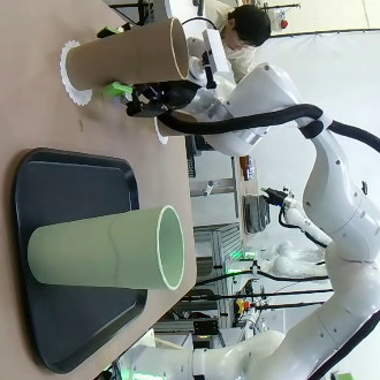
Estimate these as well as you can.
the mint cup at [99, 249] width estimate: 7 centimeters.
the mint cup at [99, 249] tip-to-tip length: 18 centimeters.
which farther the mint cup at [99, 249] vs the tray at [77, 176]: The tray.
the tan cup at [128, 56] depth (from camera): 49 centimeters.
